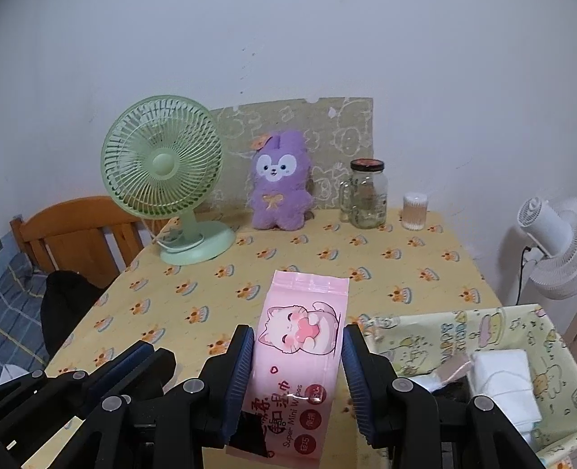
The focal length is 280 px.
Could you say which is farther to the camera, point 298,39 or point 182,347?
point 298,39

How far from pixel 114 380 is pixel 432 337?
9.30 inches

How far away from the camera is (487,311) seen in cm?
19.6

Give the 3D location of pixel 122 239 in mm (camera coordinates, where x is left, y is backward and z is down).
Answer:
(528, -774, 2)

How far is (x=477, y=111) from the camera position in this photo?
524 mm

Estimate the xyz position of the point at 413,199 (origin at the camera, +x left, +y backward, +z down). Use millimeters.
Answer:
(-258, -536, -78)

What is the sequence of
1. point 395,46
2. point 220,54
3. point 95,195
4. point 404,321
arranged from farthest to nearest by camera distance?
point 95,195 → point 220,54 → point 395,46 → point 404,321

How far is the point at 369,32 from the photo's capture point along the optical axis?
489 millimetres

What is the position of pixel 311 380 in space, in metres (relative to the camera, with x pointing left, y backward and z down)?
(-0.009, -0.100, 0.058)

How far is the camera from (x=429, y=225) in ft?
1.873

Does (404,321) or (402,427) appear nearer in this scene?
(402,427)

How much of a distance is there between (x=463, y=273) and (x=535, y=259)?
1.162ft

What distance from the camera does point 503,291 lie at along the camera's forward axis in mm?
733

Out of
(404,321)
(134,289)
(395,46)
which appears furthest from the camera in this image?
(395,46)

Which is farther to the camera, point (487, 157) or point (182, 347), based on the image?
point (487, 157)

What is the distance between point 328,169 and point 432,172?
263 millimetres

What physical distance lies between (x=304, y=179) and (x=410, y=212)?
23.7 centimetres

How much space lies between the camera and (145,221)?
737 millimetres

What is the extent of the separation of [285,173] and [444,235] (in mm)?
359

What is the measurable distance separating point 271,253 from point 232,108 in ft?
1.191

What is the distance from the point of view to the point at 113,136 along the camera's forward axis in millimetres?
358

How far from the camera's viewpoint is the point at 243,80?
0.575 m

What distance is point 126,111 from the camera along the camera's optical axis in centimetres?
35.1
